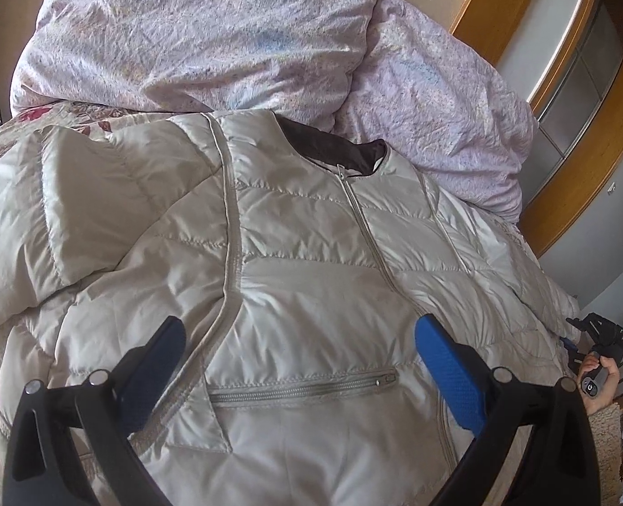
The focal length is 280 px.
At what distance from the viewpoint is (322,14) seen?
30.0 cm

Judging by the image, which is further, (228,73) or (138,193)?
(228,73)

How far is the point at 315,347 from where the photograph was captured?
156 millimetres

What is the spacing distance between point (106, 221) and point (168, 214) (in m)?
0.055

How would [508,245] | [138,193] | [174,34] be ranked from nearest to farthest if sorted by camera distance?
[138,193] < [174,34] < [508,245]

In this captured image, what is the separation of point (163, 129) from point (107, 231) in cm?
16.4

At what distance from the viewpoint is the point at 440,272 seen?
28.9 cm

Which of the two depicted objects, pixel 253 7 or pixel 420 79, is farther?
pixel 420 79

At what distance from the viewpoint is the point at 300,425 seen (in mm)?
127

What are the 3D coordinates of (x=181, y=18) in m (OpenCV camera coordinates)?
(-0.191, -0.349, 0.264)

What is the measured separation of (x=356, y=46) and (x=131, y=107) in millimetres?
369

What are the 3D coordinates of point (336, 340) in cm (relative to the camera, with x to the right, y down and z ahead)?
(1.5, 5.3, 16.3)

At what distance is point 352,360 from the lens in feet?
0.527

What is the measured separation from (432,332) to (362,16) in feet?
1.538

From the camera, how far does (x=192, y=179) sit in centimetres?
23.9

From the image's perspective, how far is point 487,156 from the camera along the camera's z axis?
471mm

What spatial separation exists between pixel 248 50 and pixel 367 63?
206 millimetres

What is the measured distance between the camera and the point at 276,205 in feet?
0.844

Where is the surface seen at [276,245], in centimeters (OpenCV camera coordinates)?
(-2.8, -0.6, 22.1)

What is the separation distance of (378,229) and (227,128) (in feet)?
0.710

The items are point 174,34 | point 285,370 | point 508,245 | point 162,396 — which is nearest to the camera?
point 162,396

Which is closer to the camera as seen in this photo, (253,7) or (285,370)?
(285,370)

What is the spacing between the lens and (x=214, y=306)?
6.20 inches
